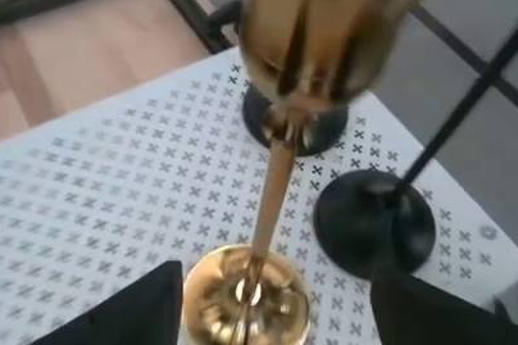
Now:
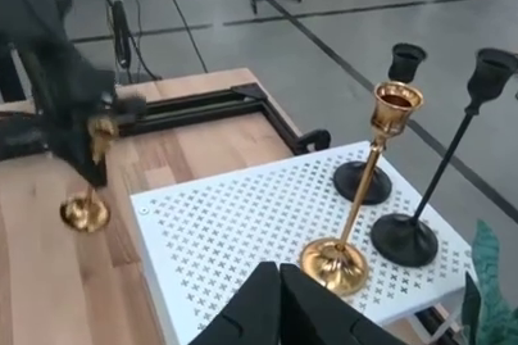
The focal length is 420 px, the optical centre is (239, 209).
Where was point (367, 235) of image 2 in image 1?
[308, 221]
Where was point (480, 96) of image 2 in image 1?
out of view
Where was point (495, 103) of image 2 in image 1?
out of view
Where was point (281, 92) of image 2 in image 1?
out of view
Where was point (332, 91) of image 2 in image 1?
out of view
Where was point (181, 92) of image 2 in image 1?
out of view
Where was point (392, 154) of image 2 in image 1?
hidden
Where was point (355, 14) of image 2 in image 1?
out of view
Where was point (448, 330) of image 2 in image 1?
hidden
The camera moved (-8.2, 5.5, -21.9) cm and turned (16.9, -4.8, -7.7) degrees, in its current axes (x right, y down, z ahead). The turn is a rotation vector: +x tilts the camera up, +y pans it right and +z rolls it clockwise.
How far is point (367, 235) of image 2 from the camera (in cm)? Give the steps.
Match in image 1: (308, 221)
Lens distortion: small
Without the rotation = (308, 221) rotated by (-16.9, 4.8, 7.7) degrees = (339, 364)
Parallax in y = 364 - 235 = 129 px
Pixels from centre = 364 - 209 = 155 px
Depth = (focal length · move down - pixels from centre · move ahead) / parallax = (420 · 5.5 - 155 · (-21.9)) / 129 = (2310 - (-3394.5)) / 129 = 5704.5 / 129 = 44.2 cm
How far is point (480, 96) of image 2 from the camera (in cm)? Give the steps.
Match in image 1: out of view, so can't triangulate
Estimated depth ≈ 30.3 cm
